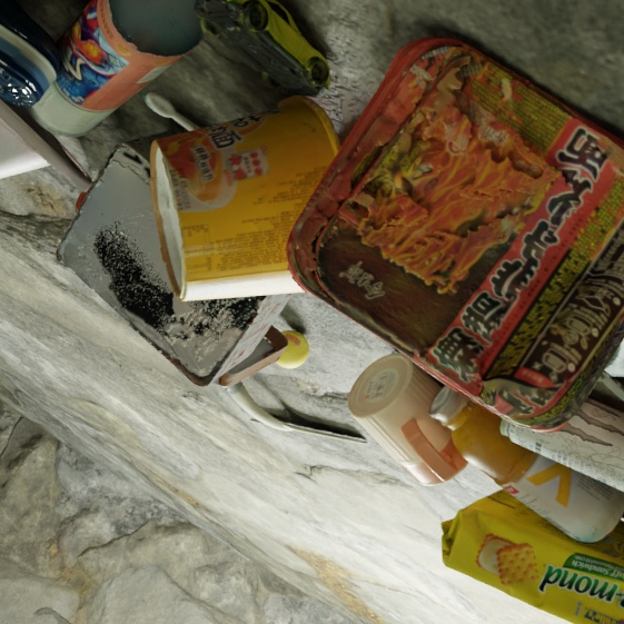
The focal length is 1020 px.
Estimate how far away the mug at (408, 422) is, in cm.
96.2
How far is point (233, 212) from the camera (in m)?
0.629
